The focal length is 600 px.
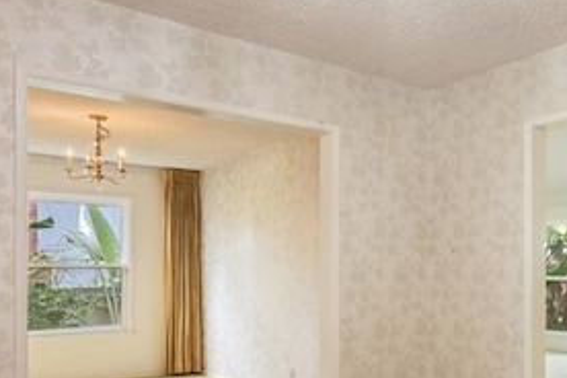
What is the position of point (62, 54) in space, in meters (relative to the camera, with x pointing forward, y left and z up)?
(3.01, 0.94, 0.57)

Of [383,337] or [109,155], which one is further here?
[109,155]

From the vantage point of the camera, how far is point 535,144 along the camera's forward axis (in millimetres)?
3293

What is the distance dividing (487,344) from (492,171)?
1061 millimetres

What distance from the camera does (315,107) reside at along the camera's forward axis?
3.66m

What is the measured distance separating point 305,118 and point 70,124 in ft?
8.48

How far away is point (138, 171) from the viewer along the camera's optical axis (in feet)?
24.3

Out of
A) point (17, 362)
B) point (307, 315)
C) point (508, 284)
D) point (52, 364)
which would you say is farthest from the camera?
point (52, 364)

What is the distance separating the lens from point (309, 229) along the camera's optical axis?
17.8 ft

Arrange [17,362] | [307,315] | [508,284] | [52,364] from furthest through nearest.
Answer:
[52,364] → [307,315] → [508,284] → [17,362]

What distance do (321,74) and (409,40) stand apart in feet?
2.17

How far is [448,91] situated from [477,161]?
0.55 meters

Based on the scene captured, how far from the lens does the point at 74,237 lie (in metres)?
7.18

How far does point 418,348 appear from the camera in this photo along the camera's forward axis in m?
3.78

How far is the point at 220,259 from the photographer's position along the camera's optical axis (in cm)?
706

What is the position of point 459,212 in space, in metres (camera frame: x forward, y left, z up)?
(3.72, -1.14, -0.15)

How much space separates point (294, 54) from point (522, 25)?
130cm

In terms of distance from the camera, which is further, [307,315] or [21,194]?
[307,315]

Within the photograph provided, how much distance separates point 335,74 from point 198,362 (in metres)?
4.65

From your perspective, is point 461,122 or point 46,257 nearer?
point 461,122

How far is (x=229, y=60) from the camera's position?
3.42 meters

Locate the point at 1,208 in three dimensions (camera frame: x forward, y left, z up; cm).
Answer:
(281, 114, -10)

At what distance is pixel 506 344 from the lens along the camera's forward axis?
129 inches
